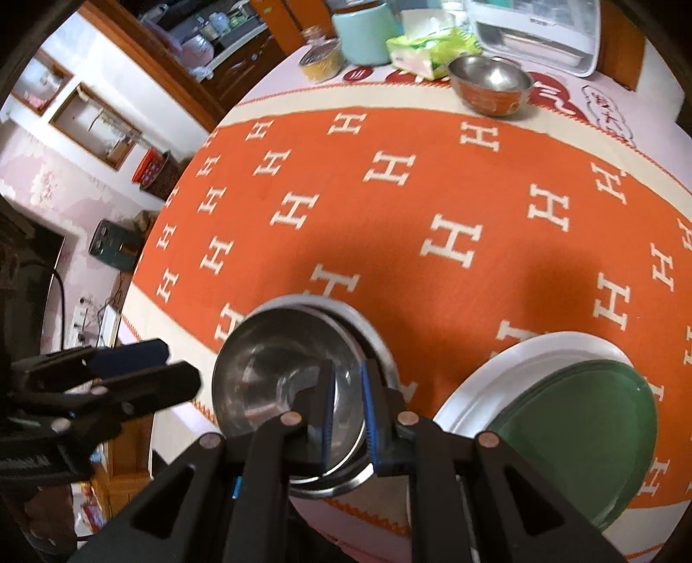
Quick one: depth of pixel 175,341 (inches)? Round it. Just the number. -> 12
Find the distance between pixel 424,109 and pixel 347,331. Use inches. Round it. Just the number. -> 12
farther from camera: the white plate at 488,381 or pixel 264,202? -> pixel 264,202
